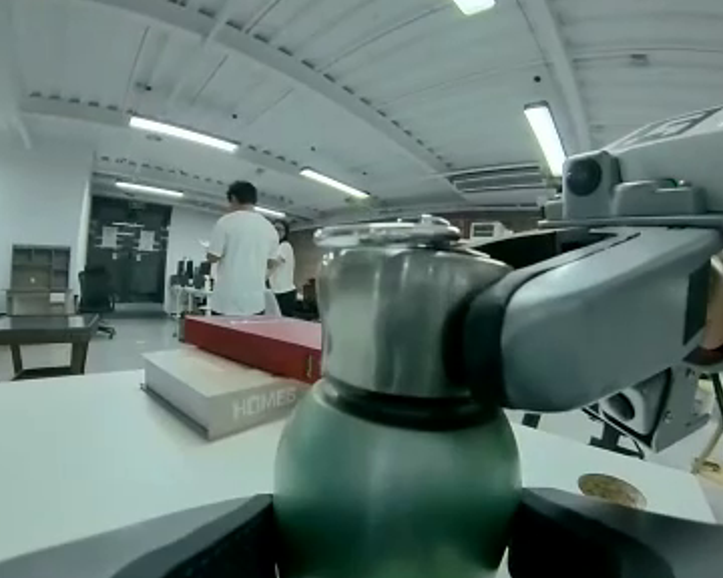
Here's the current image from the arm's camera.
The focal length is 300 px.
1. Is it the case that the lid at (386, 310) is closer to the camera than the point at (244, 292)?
Yes.
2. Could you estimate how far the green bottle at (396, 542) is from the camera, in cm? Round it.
About 6 cm.
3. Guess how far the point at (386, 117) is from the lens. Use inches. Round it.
I'd estimate 128 in.
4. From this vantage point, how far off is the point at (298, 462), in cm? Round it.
I'd estimate 8 cm.
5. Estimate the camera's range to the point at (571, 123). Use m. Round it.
Maybe 2.49 m.
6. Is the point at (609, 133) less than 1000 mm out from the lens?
No.
